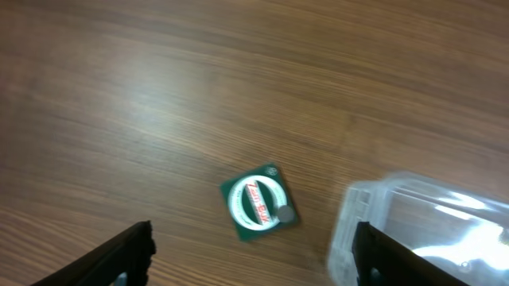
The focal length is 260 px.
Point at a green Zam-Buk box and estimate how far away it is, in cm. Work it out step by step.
Position in the image: (255, 191)
Edges: (247, 172), (270, 231)
Span in pixels = √((270 - 247)² + (231 - 172)²) = 63 px
Physical span ≈ 6.5 cm
Depth = focal length · physical span / span in pixels = 260 · 6.5 / 63 = 26.8 cm
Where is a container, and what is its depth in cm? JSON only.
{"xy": [446, 222], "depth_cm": 29.1}
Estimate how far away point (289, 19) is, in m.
0.315
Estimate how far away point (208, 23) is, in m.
0.314
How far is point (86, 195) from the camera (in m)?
0.292
